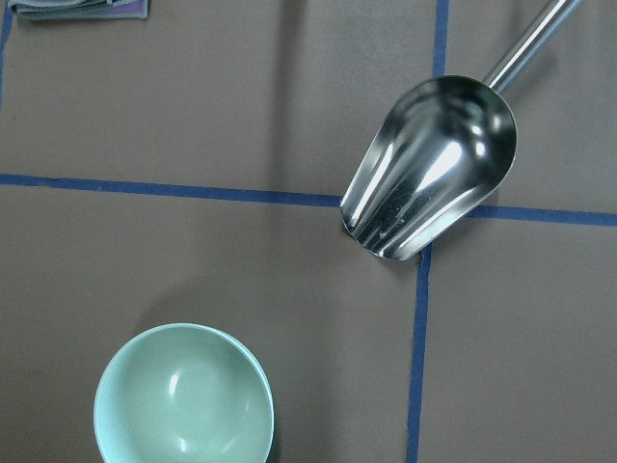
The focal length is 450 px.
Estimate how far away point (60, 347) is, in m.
0.397
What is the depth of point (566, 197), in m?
0.355
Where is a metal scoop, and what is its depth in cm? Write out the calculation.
Location: (440, 153)
Opposite edges: (428, 80), (511, 163)
Span in the image = sqrt((511 - 428)^2 + (163 - 80)^2) = 117 px
True span: about 8.6 cm
Depth = focal length * true span / span in the image = 450 * 8.6 / 117 = 33.1 cm
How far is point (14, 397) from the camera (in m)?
0.399
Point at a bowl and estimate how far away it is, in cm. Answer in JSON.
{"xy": [185, 395], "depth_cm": 38.1}
